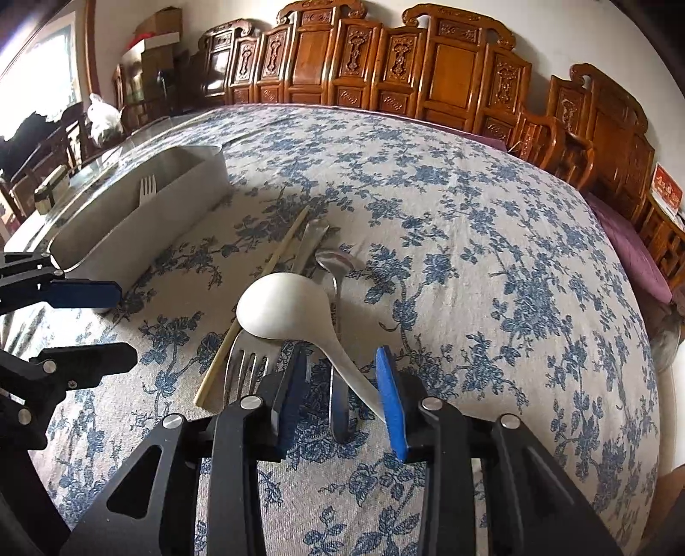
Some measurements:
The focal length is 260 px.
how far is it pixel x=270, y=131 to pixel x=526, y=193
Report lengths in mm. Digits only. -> 467
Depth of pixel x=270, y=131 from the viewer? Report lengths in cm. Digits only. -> 42.9
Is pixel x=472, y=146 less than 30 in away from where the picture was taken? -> yes
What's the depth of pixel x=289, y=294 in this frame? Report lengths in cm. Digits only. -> 13.9
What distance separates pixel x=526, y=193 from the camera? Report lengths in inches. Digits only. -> 12.6
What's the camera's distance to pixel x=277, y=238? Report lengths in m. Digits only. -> 0.216
